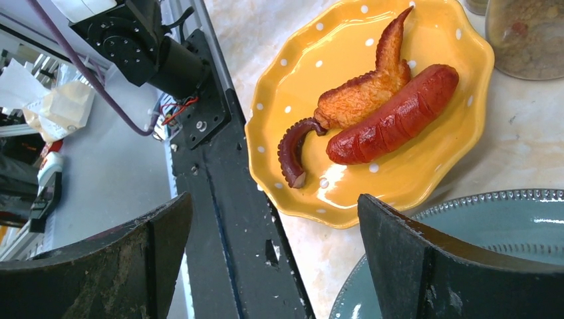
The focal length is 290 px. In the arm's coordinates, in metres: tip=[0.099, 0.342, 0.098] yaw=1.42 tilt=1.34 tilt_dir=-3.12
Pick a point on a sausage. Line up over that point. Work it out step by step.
Sausage: at (414, 107)
Where the gripper would land: (330, 222)
Gap right in the image: about 0.068 m
Gap up in the image: about 0.060 m
Image right, in the arm's axes = (cos(yaw), sin(yaw)) = (cos(1.42), sin(1.42)) = (0.150, 0.989)
Image up, in the arm's axes = (-sin(yaw), cos(yaw)) = (-0.989, 0.150)
Move = gap right * image right + gap up * image up = 0.068 * (0.150, 0.989) + 0.060 * (-0.989, 0.150) = (-0.049, 0.076) m
Target = tip + move = (0.099, 0.342) + (-0.049, 0.076) = (0.050, 0.418) m
Length of the move = sqrt((-0.049)^2 + 0.076^2) = 0.090 m
Lined up already (within 0.02 m)? 0.090 >= 0.02, so no
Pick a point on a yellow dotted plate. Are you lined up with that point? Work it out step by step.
Yellow dotted plate: at (326, 56)
Where the gripper would land: (330, 222)
Gap right in the image: about 0.004 m
Gap up in the image: about 0.155 m
Image right, in the arm's axes = (cos(yaw), sin(yaw)) = (cos(1.42), sin(1.42)) = (0.150, 0.989)
Image up, in the arm's axes = (-sin(yaw), cos(yaw)) = (-0.989, 0.150)
Move = gap right * image right + gap up * image up = 0.004 * (0.150, 0.989) + 0.155 * (-0.989, 0.150) = (-0.153, 0.027) m
Target = tip + move = (0.099, 0.342) + (-0.153, 0.027) = (-0.054, 0.369) m
Length of the move = sqrt((-0.153)^2 + 0.027^2) = 0.155 m
Lined up (within 0.02 m)? 0.155 >= 0.02, so no
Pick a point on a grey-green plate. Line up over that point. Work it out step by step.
Grey-green plate: at (508, 222)
Where the gripper would land: (330, 222)
Gap right in the image: about 0.098 m
Gap up in the image: about -0.010 m
Image right, in the arm's axes = (cos(yaw), sin(yaw)) = (cos(1.42), sin(1.42)) = (0.150, 0.989)
Image up, in the arm's axes = (-sin(yaw), cos(yaw)) = (-0.989, 0.150)
Move = gap right * image right + gap up * image up = 0.098 * (0.150, 0.989) + (-0.010) * (-0.989, 0.150) = (0.025, 0.095) m
Target = tip + move = (0.099, 0.342) + (0.025, 0.095) = (0.124, 0.437) m
Length of the move = sqrt(0.025^2 + 0.095^2) = 0.098 m
Lined up already (within 0.02 m)? 0.098 >= 0.02, so no
